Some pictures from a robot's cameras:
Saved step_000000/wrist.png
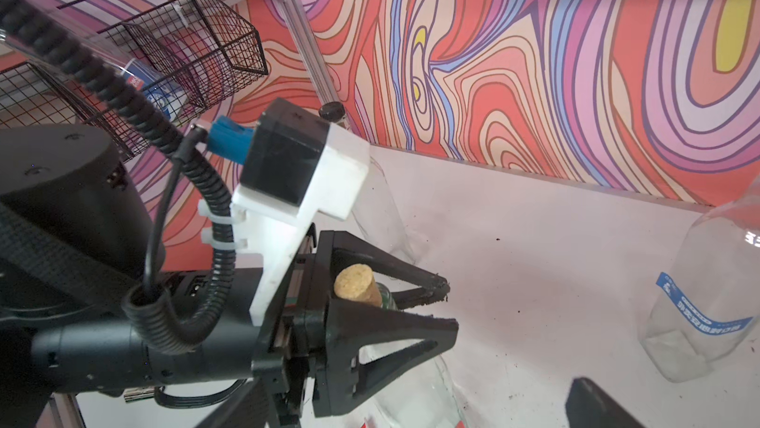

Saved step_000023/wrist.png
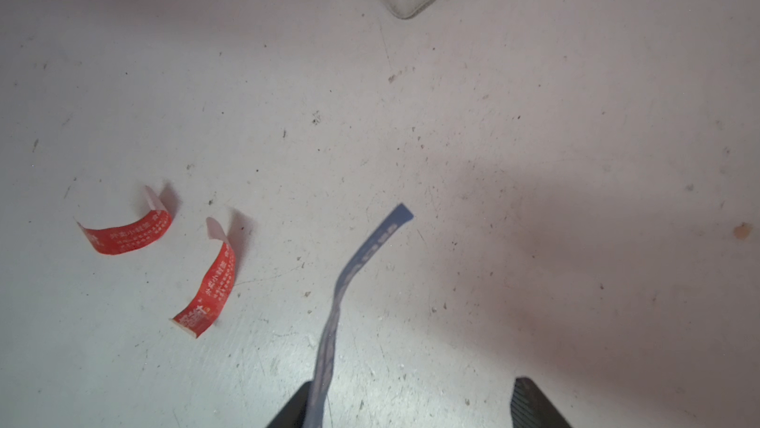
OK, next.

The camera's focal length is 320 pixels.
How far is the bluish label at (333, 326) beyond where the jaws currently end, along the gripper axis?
roughly 7.4 cm
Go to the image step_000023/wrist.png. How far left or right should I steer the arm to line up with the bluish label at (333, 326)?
5.1 cm to the left
